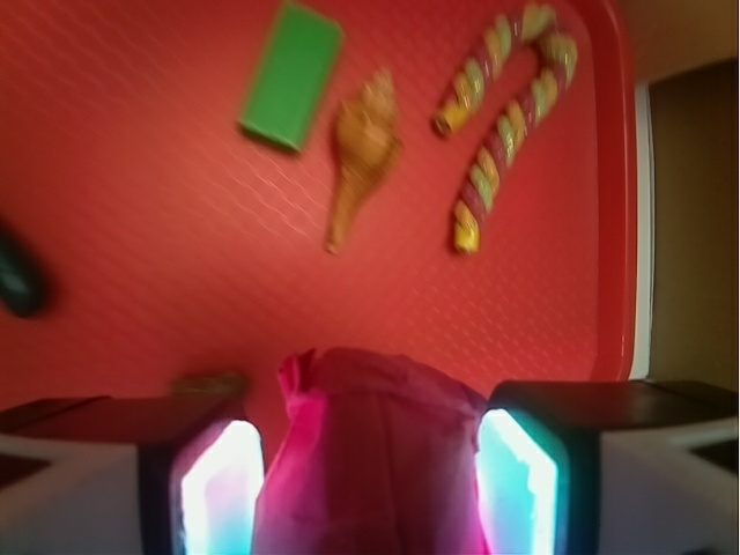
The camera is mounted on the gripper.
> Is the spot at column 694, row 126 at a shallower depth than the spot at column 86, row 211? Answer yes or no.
no
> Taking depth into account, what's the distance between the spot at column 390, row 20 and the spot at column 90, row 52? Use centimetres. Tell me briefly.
About 14.4 centimetres, straight-line.
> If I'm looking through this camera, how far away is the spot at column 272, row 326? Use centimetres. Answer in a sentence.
That's 19.4 centimetres.
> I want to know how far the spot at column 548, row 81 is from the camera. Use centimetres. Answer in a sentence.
Its depth is about 20.4 centimetres.
